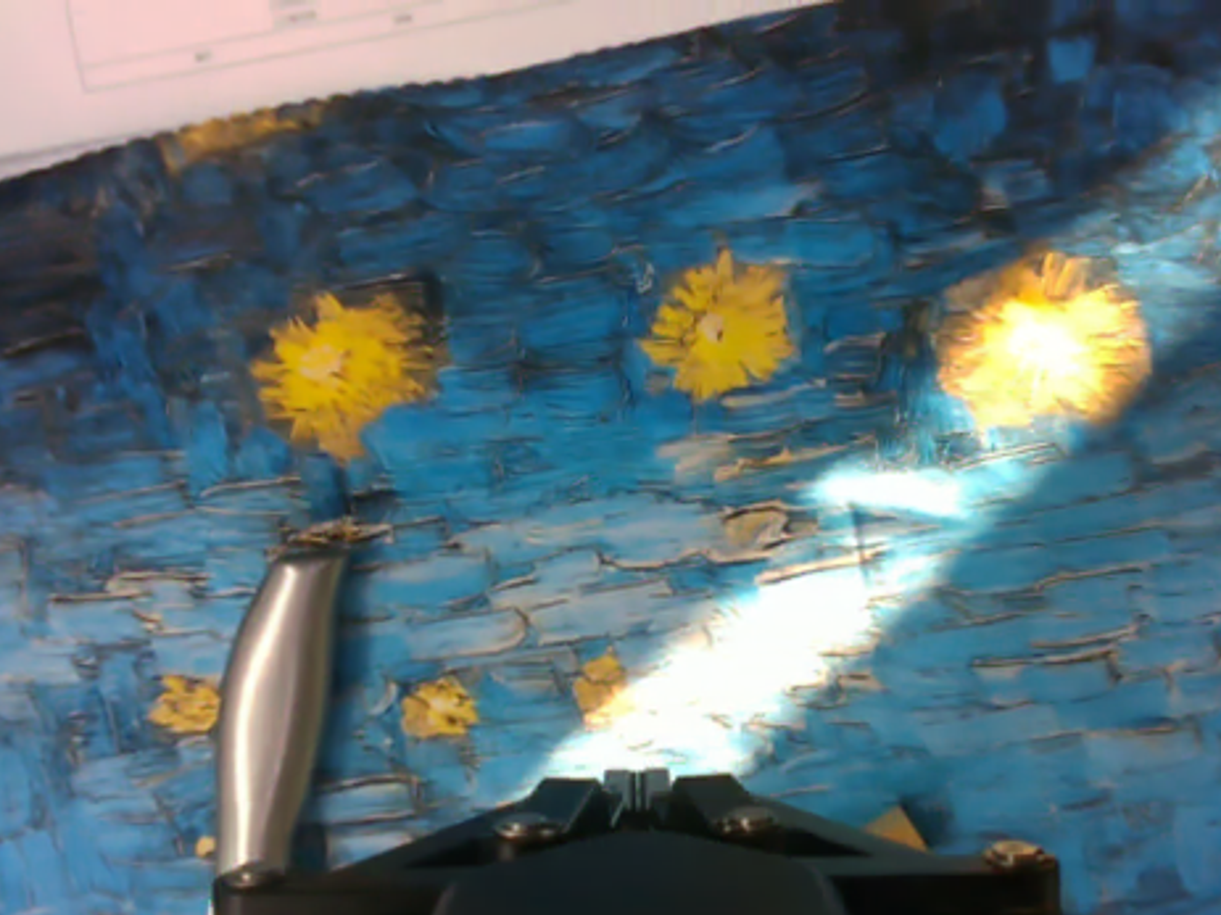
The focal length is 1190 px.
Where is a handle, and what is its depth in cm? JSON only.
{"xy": [275, 684], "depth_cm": 37.3}
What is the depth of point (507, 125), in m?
0.375
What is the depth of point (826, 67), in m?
0.377
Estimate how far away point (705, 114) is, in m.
0.377
